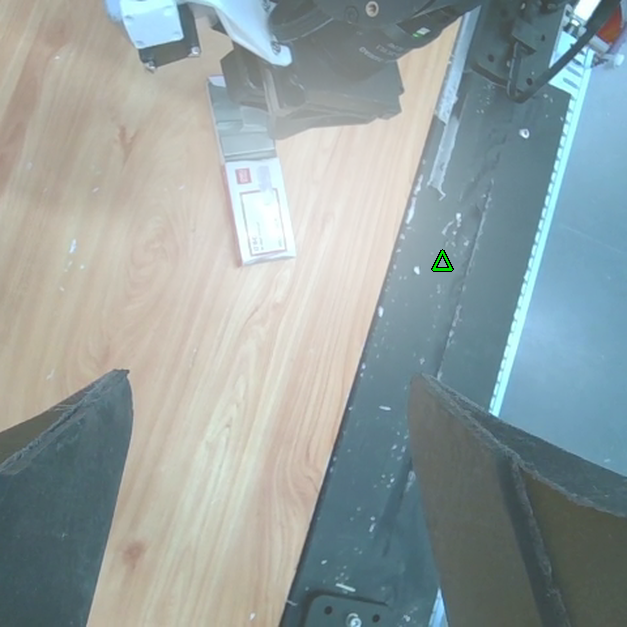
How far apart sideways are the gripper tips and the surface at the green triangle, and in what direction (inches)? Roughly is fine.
5 inches to the right
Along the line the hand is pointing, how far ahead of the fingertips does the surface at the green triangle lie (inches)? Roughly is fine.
9 inches
